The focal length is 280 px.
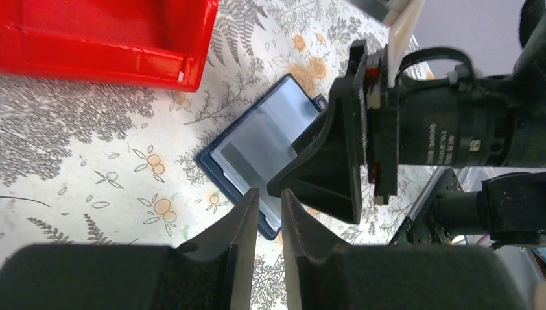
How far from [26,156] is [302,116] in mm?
230

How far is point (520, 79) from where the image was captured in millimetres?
147

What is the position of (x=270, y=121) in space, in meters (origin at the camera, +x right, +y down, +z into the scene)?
(-0.002, -0.033, 0.276)

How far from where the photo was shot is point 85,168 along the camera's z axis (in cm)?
19.1

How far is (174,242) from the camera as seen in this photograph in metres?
0.212

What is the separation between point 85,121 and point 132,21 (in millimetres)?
97

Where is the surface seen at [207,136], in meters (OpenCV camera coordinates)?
(-0.059, -0.016, 0.250)

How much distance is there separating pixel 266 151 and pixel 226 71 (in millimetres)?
91

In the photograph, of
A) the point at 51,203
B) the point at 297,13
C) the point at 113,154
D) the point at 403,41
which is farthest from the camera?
the point at 297,13

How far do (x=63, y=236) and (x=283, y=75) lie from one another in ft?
0.825

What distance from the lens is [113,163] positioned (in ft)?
0.660

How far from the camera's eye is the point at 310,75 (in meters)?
0.349

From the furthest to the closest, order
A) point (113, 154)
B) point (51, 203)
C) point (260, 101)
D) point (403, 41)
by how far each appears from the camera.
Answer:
1. point (260, 101)
2. point (113, 154)
3. point (51, 203)
4. point (403, 41)

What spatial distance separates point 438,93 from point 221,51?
0.201 m

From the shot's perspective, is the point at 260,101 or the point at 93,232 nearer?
the point at 93,232

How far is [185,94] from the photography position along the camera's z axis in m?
0.247

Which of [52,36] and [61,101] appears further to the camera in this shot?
[61,101]

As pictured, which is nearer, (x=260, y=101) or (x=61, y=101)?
(x=61, y=101)

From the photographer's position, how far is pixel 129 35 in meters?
0.229

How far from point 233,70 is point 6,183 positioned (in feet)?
0.643

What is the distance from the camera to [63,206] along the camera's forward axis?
179mm

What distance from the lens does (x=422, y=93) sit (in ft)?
0.551

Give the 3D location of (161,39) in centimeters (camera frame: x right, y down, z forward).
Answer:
(-9.8, -10.1, 24.5)
